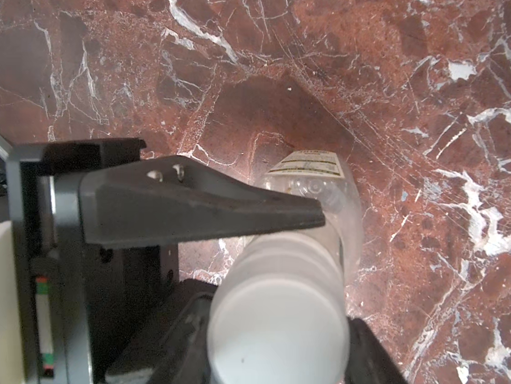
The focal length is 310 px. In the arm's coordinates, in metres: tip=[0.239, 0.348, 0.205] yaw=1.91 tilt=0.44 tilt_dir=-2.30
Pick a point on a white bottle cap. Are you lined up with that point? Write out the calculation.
White bottle cap: at (274, 333)
Where the gripper would land: (276, 330)
Gap right in the image ≈ 0.002 m
Gap up in the image ≈ 0.007 m
Image right, in the arm's axes = (cos(yaw), sin(yaw)) = (cos(1.91), sin(1.91)) = (-0.333, 0.943)
Image up, in the arm's axes = (-sin(yaw), cos(yaw)) = (-0.943, -0.333)
Move = gap right × image right + gap up × image up = 0.002 × (-0.333, 0.943) + 0.007 × (-0.943, -0.333) = (-0.007, 0.000) m
New position = tip + move = (0.239, 0.348) + (-0.007, 0.000) = (0.232, 0.348) m
Distance to move = √((-0.007)² + 0.000²) = 0.007 m
Lined up (within 0.02 m)? 0.007 < 0.02, so yes
